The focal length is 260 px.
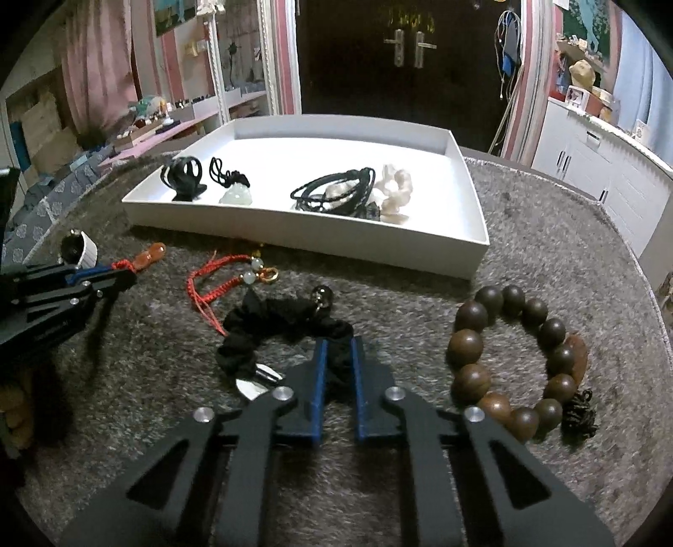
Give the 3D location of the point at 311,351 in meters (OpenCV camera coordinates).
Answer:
(-0.013, 0.038, 0.128)

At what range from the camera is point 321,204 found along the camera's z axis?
0.190 meters

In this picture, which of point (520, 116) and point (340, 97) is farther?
point (340, 97)

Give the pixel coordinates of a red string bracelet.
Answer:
[223, 282]

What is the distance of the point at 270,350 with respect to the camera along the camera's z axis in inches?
5.15

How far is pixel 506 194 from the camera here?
0.243m

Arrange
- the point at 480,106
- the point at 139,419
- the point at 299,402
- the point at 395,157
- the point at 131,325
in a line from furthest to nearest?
the point at 480,106 → the point at 395,157 → the point at 131,325 → the point at 139,419 → the point at 299,402

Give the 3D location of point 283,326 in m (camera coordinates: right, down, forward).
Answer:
(-0.029, 0.027, 0.134)

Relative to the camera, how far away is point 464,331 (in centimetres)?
12.1

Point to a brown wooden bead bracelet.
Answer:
(517, 358)

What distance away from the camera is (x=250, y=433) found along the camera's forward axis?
0.055 metres

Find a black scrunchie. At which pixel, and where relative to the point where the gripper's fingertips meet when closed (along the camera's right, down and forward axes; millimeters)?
(269,328), offset (-37, -8, 5)

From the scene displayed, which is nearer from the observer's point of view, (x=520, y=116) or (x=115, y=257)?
(x=115, y=257)

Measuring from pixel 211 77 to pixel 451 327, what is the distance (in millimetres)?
1885

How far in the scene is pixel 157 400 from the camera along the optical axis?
0.106 m

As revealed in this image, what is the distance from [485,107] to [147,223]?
186.8 centimetres

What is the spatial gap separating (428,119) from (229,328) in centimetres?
181.1

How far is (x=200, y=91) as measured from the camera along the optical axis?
125.4 cm

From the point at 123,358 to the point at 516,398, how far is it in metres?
0.238

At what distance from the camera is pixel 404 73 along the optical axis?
1.230 metres
